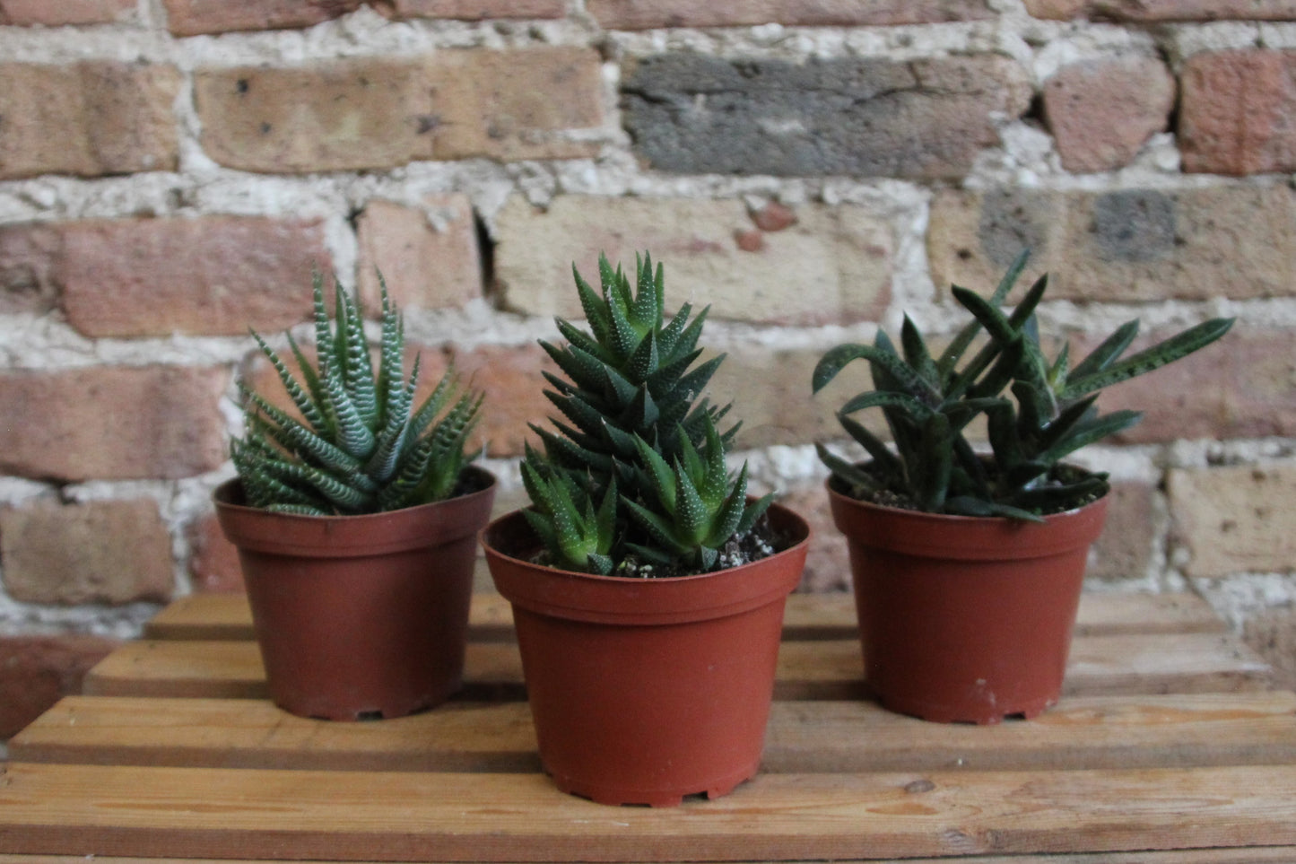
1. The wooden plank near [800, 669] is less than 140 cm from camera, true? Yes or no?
yes
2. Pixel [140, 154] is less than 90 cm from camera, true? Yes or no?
yes
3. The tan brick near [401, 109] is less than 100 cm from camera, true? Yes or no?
yes
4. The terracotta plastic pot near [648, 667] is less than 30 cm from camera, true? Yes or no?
no
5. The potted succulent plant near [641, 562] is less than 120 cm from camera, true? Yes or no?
yes
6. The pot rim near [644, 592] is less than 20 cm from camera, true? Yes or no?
no
